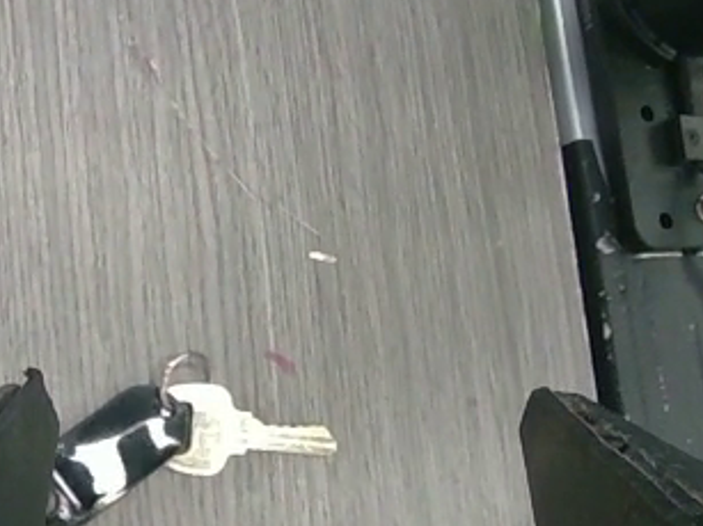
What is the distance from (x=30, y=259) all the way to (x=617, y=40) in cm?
21.9

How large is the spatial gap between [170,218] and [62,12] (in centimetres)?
6.7

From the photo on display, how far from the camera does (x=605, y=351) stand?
0.31 metres

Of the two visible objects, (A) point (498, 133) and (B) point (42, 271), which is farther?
(A) point (498, 133)

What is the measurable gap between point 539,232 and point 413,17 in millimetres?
85

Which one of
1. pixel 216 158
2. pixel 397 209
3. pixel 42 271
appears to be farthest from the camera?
pixel 397 209

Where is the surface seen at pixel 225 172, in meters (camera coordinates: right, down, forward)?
(-0.038, -0.027, 0.269)

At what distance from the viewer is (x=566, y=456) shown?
0.414ft

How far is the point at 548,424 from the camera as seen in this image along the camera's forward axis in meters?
0.14

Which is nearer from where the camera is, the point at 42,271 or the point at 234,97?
the point at 42,271

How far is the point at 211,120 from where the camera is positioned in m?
0.27

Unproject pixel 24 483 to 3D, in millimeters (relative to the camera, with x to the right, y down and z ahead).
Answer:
(-48, 33, 129)

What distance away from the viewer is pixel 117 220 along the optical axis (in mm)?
253

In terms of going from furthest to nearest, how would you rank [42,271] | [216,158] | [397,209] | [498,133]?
[498,133] → [397,209] → [216,158] → [42,271]

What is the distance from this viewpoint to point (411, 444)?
0.28 metres

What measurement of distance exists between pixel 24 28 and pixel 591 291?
0.20m

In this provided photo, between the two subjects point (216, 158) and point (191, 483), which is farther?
point (216, 158)

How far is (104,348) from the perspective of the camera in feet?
0.80

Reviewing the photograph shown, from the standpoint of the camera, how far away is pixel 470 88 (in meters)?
0.31

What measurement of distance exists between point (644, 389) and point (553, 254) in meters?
0.06

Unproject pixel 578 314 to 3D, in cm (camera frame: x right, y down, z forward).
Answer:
(7.8, 1.8, 31.2)

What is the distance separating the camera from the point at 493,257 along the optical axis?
30.3 centimetres

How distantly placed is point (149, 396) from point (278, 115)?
0.315 feet
